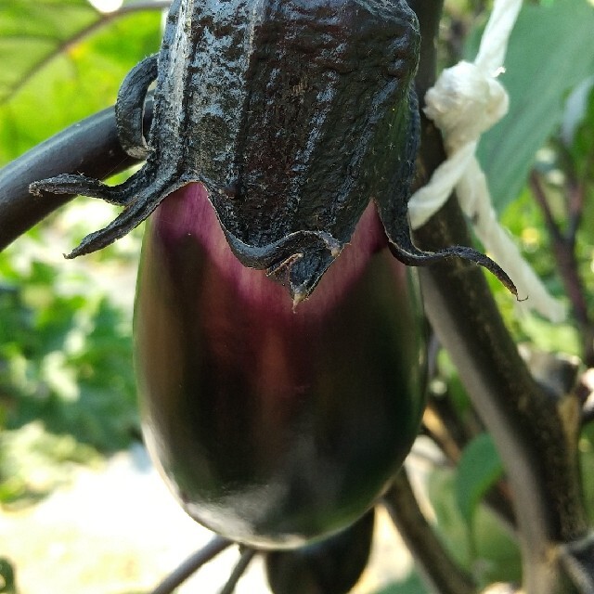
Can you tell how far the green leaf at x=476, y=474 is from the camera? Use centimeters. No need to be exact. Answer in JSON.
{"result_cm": 35}

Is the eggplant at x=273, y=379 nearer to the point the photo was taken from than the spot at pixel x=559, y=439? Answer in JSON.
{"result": true}

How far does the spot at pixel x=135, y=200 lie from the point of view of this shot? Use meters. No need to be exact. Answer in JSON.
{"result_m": 0.21}

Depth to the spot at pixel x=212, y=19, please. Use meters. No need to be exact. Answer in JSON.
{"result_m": 0.20}

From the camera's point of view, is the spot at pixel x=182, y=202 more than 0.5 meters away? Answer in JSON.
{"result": false}

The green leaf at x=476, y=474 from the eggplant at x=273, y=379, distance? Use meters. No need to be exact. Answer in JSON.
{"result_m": 0.16}

